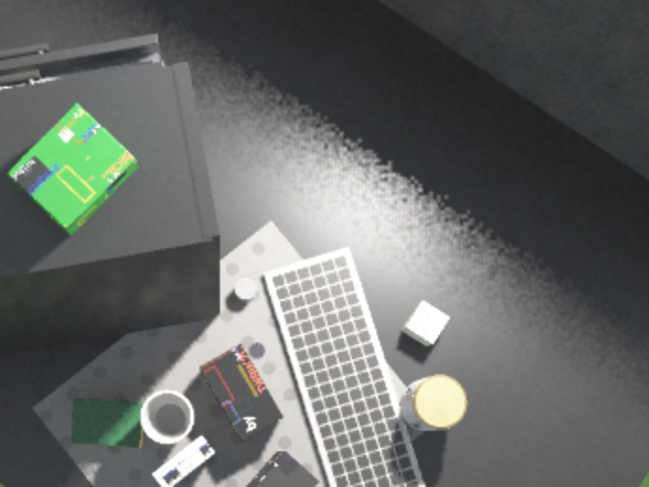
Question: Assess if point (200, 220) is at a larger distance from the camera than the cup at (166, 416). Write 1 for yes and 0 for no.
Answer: 0

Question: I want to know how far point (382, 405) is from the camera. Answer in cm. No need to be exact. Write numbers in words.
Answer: one hundred fifty-seven centimetres

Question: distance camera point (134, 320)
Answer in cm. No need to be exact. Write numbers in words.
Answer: one hundred forty-four centimetres

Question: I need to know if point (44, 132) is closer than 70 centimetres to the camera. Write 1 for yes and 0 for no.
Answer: 0

